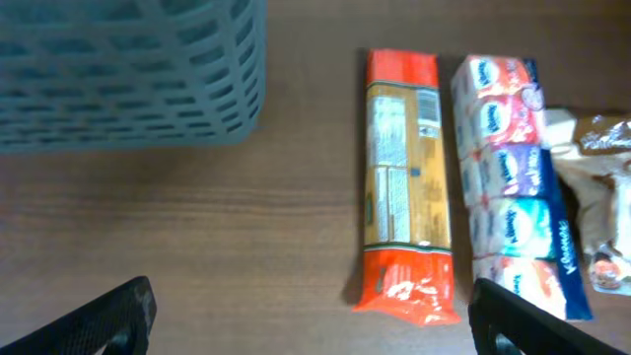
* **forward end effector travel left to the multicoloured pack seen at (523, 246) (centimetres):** 15.4
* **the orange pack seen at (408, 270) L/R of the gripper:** right
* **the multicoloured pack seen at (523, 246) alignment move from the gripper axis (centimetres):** right by 18.0 / down by 9.7
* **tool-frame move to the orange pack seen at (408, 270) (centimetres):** right by 8.6 / down by 12.5 / forward by 15.6
